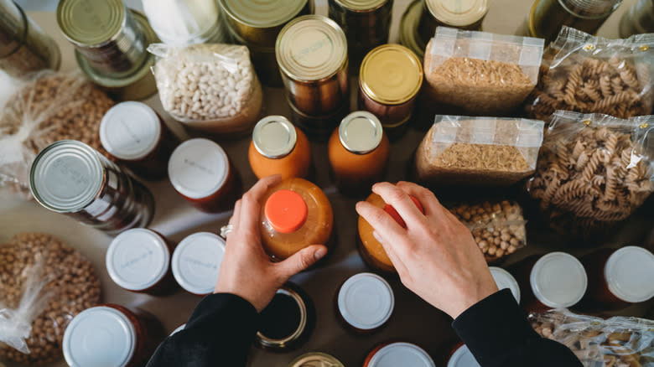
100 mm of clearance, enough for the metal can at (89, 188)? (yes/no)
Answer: yes
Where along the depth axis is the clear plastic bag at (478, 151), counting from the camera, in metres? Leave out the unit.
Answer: 0.430
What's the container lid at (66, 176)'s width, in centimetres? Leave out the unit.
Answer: 7.6
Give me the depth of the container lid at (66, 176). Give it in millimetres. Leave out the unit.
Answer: 454
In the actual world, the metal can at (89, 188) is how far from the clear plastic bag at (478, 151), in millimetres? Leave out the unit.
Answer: 370
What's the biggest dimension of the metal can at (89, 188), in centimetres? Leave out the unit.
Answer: 12.7
